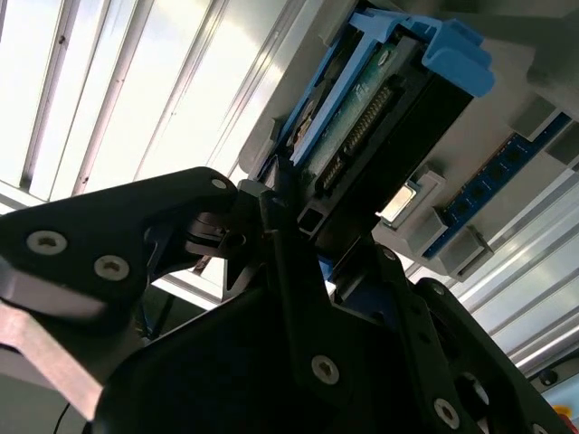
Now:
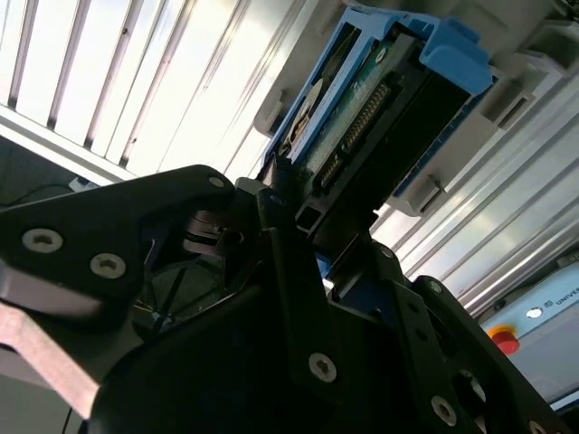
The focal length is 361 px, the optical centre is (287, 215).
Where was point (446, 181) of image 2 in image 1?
[491, 234]
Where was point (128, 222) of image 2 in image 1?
on the gripper
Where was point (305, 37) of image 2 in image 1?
[307, 46]
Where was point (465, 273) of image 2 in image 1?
[506, 337]
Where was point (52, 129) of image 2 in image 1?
out of view
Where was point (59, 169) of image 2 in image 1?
hidden
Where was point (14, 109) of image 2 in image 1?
out of view
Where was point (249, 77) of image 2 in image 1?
[231, 100]
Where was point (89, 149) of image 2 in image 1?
[27, 191]
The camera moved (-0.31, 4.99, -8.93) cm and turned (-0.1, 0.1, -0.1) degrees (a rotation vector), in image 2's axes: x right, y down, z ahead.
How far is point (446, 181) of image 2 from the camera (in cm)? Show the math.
Same point in image 1: (491, 234)
Lens distortion: small
With the camera's turn undone = (491, 234) rotated by (0.1, -0.1, 0.1) degrees = (490, 234)
Shift in y = 234 - 181 = 53 px
Pixels from centre = 234 - 215 = 19 px
Depth = (focal length * move down - pixels from centre * move ahead) / shift = (361 * 4.99 - 19 * (-8.93)) / 53 = (1801.39 - (-169.67)) / 53 = 1971.06 / 53 = 37.2 cm
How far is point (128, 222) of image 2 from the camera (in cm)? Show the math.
Same point in image 1: it moves with the camera, so can't triangulate
Estimated depth ≈ 7.9 cm
